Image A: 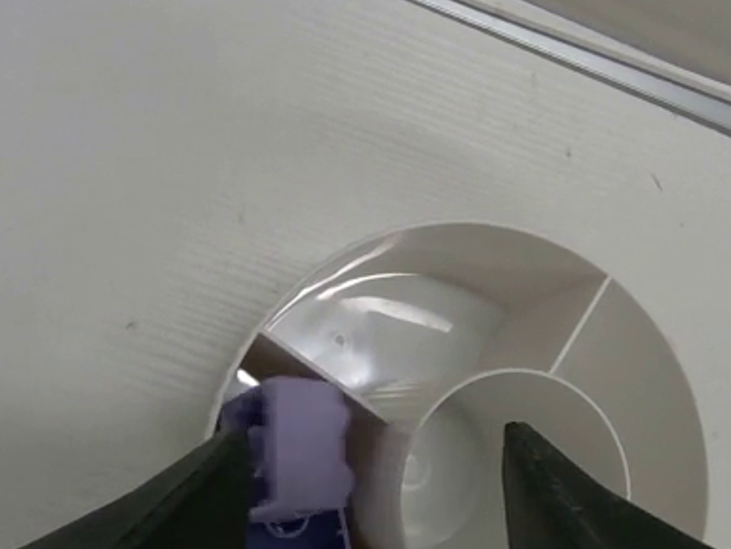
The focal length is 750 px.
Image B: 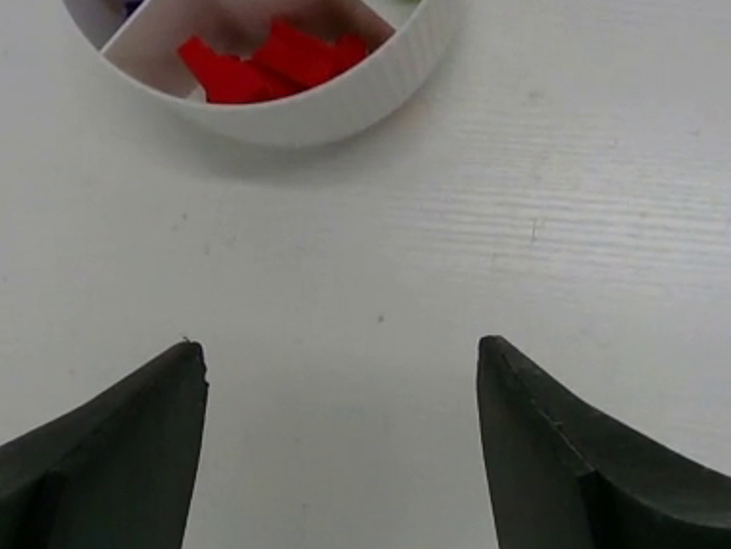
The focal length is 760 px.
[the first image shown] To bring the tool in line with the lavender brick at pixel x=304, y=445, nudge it left.
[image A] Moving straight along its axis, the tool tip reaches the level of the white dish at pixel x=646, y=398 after 0.055 m.
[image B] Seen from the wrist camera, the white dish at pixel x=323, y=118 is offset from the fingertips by 0.010 m left.
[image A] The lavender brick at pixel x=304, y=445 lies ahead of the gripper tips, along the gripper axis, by 0.020 m.
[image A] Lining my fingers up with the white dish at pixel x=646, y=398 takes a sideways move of 0.081 m right.
